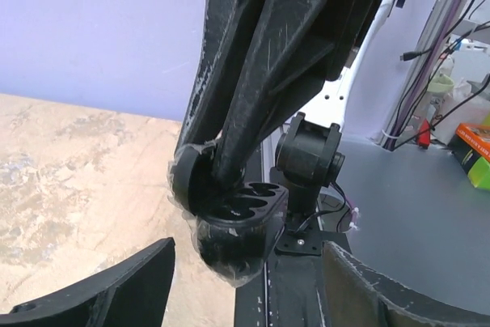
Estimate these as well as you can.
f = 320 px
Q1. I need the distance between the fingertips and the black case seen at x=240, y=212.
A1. 46 millimeters.

